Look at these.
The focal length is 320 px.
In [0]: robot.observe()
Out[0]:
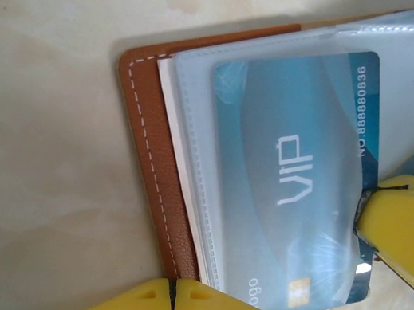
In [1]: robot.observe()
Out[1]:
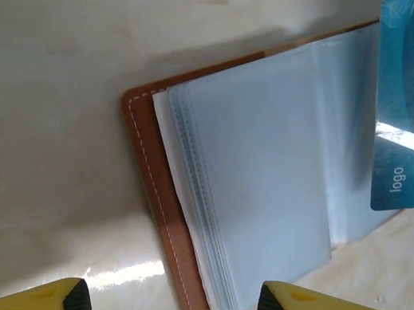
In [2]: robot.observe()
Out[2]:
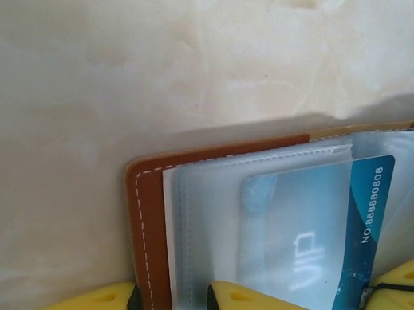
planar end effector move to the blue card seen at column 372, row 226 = right: 0.067 m / up: 0.012 m
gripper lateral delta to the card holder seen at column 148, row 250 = left: 0.007 m
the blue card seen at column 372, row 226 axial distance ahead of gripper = 0.019 m
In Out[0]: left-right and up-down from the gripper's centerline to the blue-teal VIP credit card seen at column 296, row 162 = right: 0.035 m / up: 0.037 m
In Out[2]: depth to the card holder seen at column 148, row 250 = 0.084 m
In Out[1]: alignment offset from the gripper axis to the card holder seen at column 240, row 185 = right: 0.024 m / up: 0.020 m
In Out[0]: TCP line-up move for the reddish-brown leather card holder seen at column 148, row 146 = left: 0.007 m / up: 0.044 m
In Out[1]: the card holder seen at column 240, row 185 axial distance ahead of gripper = 0.033 m
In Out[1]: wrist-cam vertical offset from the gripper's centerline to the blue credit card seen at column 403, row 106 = up: 0.046 m
